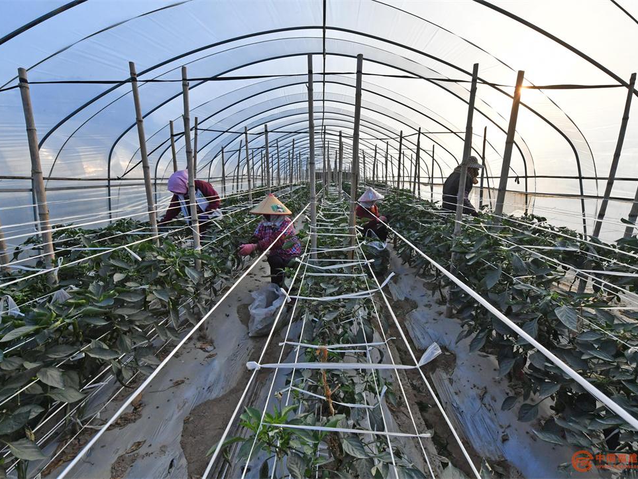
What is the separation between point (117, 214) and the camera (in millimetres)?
7584

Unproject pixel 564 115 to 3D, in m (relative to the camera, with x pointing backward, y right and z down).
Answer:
(-5.14, 4.31, -2.19)

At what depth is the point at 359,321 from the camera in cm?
204

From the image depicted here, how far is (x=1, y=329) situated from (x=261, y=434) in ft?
4.38

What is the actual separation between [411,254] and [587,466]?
2.89 meters

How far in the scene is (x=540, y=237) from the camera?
271cm

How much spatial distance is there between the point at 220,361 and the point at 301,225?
585cm

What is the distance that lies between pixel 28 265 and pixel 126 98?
11.4ft

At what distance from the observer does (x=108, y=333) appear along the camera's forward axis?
5.67ft

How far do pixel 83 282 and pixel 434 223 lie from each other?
4.09 meters

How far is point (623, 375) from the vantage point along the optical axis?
4.24ft

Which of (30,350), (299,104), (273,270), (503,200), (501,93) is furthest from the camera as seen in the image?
(299,104)

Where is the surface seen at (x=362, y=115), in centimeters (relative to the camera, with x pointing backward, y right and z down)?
(-1018, 150, -430)

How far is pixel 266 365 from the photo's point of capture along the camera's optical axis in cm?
109

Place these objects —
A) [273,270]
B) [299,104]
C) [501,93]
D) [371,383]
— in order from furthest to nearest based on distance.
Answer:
[299,104], [501,93], [273,270], [371,383]

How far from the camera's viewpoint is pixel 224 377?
2501 millimetres

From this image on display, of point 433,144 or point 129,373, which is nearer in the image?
point 129,373

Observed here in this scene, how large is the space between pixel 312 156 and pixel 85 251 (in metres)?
2.47

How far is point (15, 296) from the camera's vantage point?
184cm

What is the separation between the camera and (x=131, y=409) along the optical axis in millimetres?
2095

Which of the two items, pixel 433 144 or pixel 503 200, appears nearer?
pixel 503 200

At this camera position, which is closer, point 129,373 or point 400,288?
point 129,373

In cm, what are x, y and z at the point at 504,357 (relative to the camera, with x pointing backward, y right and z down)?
(-189, 120, 76)
